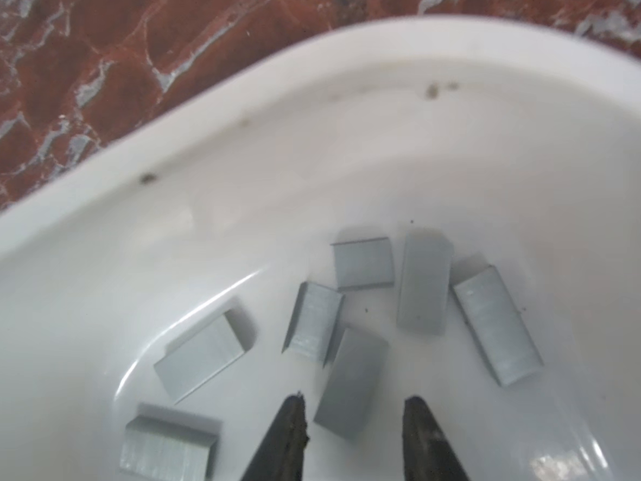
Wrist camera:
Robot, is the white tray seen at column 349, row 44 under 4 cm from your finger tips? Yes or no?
no

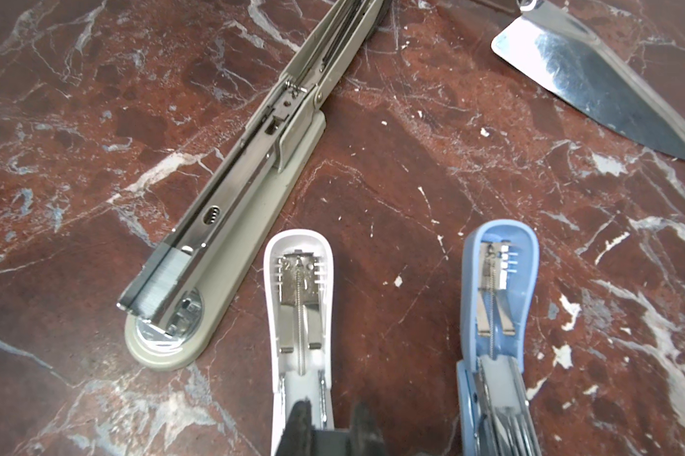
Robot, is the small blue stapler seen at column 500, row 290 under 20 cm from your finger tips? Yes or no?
yes

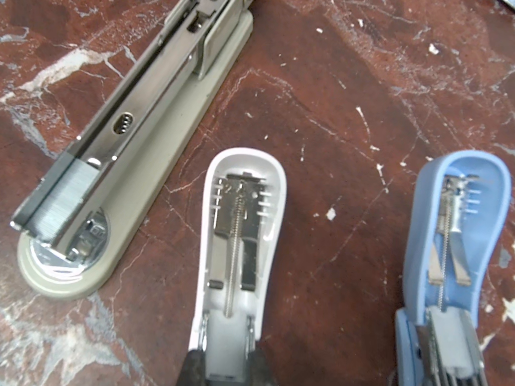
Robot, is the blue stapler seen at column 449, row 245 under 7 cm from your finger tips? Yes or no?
no

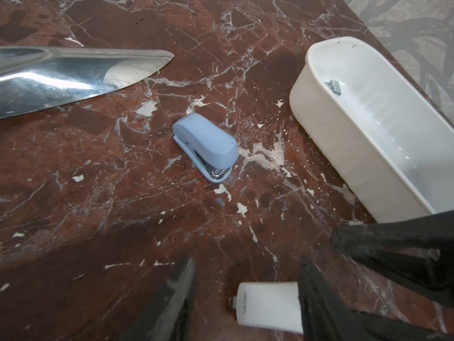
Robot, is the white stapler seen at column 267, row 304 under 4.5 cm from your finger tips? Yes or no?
no

